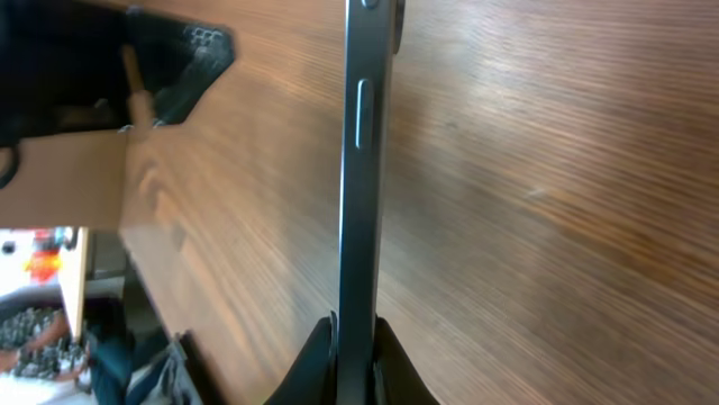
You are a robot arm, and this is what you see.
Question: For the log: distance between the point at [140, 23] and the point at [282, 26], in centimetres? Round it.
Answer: 16 centimetres

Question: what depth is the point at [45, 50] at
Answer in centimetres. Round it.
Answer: 18 centimetres

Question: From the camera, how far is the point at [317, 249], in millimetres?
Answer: 295 millimetres

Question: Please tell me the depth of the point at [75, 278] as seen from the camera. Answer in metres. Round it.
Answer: 1.73 metres

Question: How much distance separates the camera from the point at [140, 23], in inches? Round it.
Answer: 8 inches

